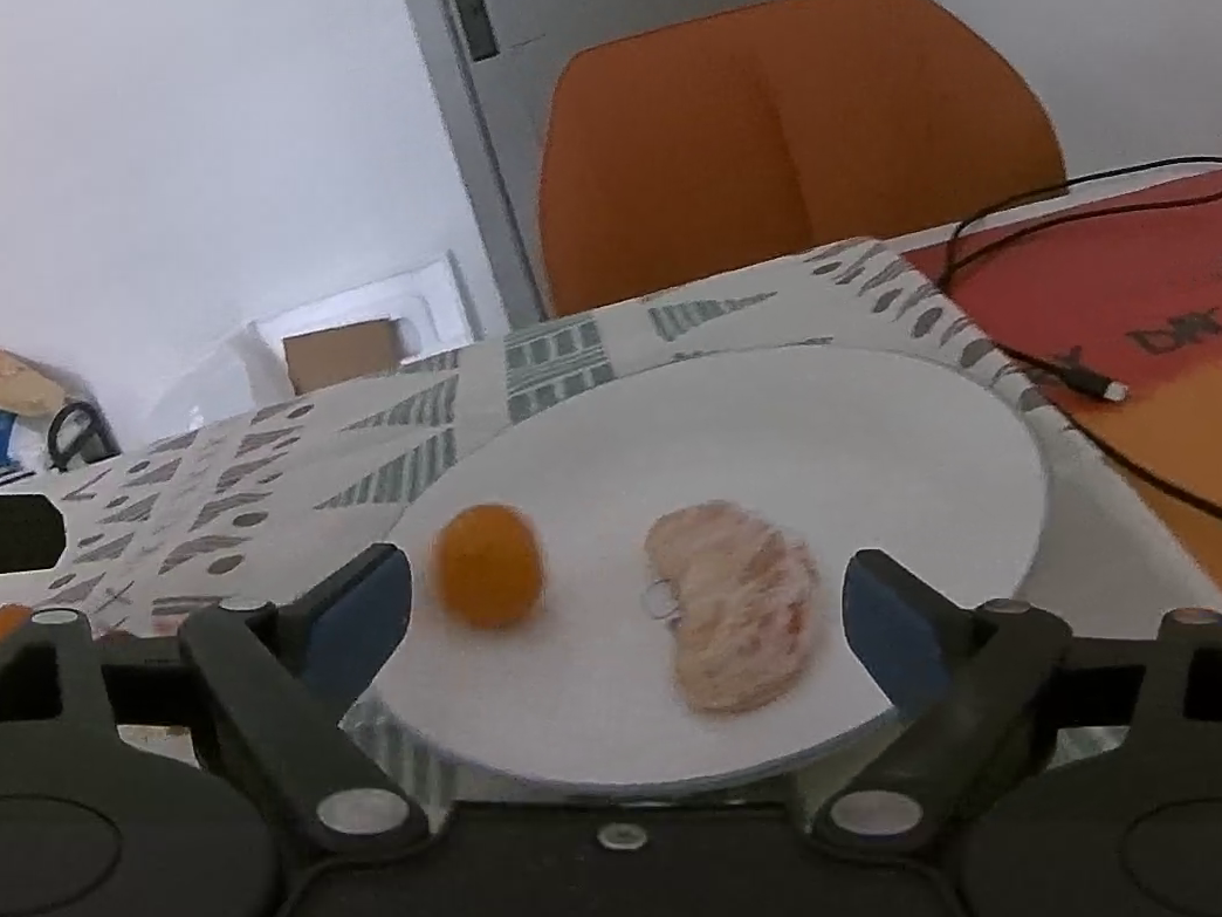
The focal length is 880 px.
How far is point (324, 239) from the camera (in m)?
1.70
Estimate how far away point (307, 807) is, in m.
0.06
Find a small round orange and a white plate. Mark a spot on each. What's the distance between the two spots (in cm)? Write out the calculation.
Small round orange: at (489, 565), depth: about 23.9 cm
White plate: at (891, 422), depth: about 28.1 cm
Difference in the image plane: about 13.2 cm
Depth difference = 28.1 - 23.9 = 4.2 cm
Distance = sqrt(difference in the image plane^2 + depth difference^2) = sqrt(13.2^2 + 4.2^2) = 13.9 cm
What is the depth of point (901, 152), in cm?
76.0
